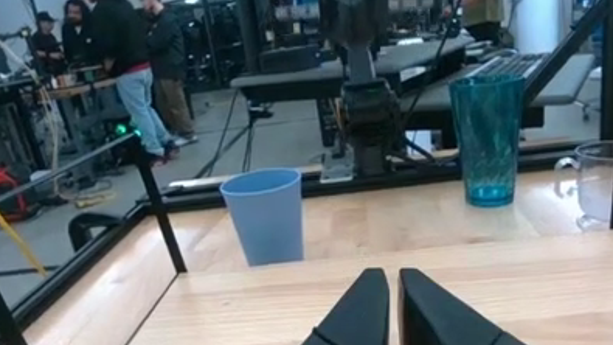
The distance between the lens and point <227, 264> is 587 mm.
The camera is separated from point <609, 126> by 706 mm.
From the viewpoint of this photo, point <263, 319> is 376 mm away.
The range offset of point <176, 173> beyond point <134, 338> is 4024 mm.
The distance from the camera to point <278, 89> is 1221 mm.
